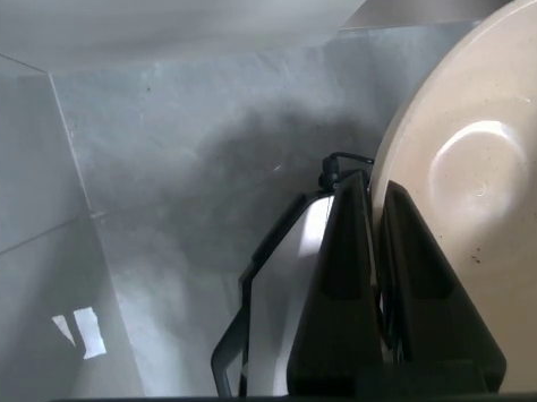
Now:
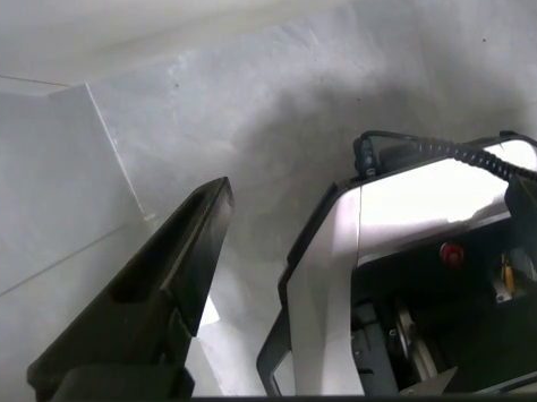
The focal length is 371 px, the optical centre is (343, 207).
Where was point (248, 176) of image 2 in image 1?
[207, 184]
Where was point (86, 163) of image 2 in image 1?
[45, 152]
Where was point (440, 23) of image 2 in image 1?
[390, 74]
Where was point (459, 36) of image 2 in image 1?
[404, 87]
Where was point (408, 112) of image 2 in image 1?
[358, 143]
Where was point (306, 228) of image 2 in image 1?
[275, 231]
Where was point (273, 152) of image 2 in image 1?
[235, 164]
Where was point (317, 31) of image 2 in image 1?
[289, 63]
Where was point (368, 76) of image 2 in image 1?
[328, 108]
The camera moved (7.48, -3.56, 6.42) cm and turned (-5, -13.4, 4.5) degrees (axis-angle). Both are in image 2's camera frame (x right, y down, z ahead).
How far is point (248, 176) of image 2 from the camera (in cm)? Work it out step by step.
Match in image 1: (207, 184)
Lens distortion: small
With the camera's turn undone = (207, 184) rotated by (5, 13.4, -4.5) degrees = (296, 160)
Parallax in x = 296 - 248 = 48 px
Pixels from centre = 296 - 343 = -47 px
Depth = (focal length * move right - pixels from centre * move ahead) / parallax = (371 * 7.48 - (-47) * 6.42) / 48 = (2775.08 - (-301.74)) / 48 = 3076.82 / 48 = 64.1 cm
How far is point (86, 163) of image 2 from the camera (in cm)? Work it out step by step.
Match in image 1: (45, 152)
Lens distortion: small
With the camera's turn undone = (45, 152) rotated by (5, 13.4, -4.5) degrees = (160, 146)
Parallax in x = 160 - 86 = 74 px
Pixels from centre = 160 - 343 = -183 px
Depth = (focal length * move right - pixels from centre * move ahead) / parallax = (371 * 7.48 - (-183) * 6.42) / 74 = (2775.08 - (-1174.86)) / 74 = 3949.94 / 74 = 53.4 cm
